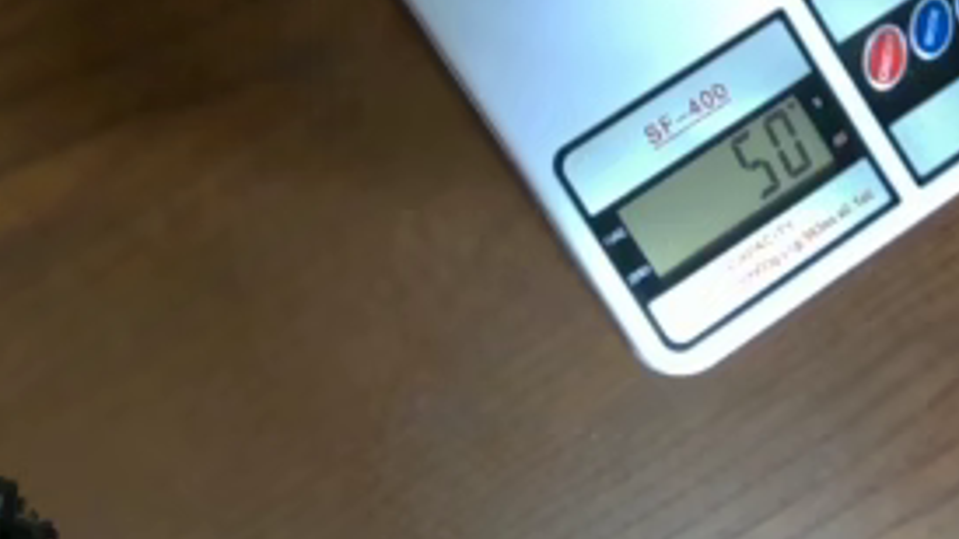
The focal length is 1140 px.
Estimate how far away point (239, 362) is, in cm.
27.0
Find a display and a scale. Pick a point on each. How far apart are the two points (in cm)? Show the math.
Display: pixel (768, 162), depth: about 27.2 cm
Scale: pixel (768, 29), depth: about 27.3 cm
Gap across the image: about 3.2 cm
Depth gap = 27.3 - 27.2 = 0.1 cm
Straight-line distance = sqrt(gap across the image^2 + depth gap^2) = sqrt(3.2^2 + 0.1^2) = 3.2 cm
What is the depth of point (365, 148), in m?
0.280
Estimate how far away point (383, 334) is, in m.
0.274
